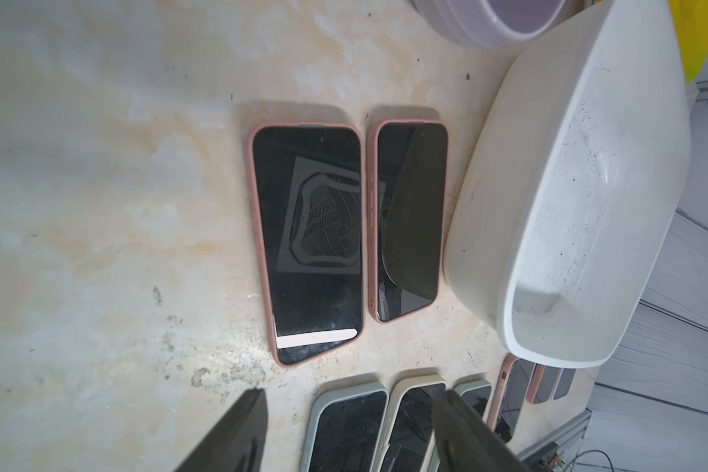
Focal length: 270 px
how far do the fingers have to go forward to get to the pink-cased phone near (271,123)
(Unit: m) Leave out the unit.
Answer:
0.102
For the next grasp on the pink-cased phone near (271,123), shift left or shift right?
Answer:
left
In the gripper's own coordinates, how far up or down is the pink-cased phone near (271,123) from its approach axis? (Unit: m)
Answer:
up by 0.072
